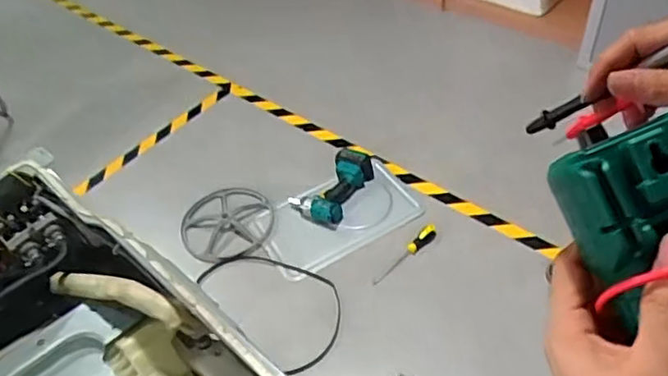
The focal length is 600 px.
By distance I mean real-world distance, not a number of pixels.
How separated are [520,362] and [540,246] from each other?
1.176 feet

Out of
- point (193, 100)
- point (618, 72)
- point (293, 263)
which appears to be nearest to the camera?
point (618, 72)

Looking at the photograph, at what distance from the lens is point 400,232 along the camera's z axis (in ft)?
5.446

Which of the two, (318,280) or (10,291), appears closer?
(10,291)

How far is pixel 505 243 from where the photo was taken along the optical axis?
1.628 metres

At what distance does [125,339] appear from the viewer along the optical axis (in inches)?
25.72

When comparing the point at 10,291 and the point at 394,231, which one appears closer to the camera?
the point at 10,291

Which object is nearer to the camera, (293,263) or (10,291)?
(10,291)

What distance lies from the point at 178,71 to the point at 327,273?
114.3 cm

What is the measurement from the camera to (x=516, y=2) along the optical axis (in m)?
2.594

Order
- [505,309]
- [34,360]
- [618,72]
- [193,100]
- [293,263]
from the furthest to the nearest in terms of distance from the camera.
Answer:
[193,100] > [293,263] > [505,309] > [34,360] > [618,72]

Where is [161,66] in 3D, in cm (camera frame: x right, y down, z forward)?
(-67.1, -47.4, 234.1)

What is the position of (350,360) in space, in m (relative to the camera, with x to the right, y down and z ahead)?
(0.038, 0.407, 1.421)

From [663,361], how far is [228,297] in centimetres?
139.7

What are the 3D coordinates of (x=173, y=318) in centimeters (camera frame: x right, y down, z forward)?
(-16.4, 13.4, 61.7)

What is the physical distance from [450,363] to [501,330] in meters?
0.157

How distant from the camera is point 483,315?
1.487 m

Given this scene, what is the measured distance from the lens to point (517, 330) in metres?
1.444

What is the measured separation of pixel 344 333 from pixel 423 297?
223 mm

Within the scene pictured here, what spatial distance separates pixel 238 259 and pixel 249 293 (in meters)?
0.137

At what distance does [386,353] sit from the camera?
142.4 cm

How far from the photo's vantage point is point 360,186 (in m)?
1.784

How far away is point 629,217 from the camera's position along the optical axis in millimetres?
251
